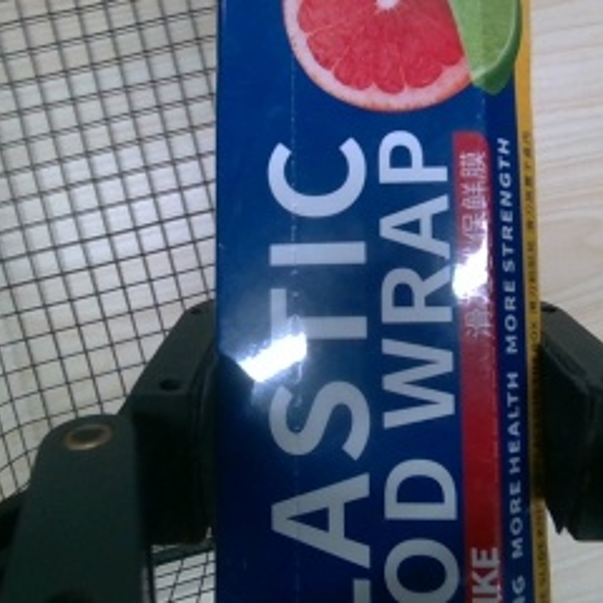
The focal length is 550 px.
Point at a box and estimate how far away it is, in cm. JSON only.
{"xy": [380, 508], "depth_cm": 7.3}
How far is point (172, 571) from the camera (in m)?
0.277
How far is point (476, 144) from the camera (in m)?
0.075
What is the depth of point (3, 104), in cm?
25.2
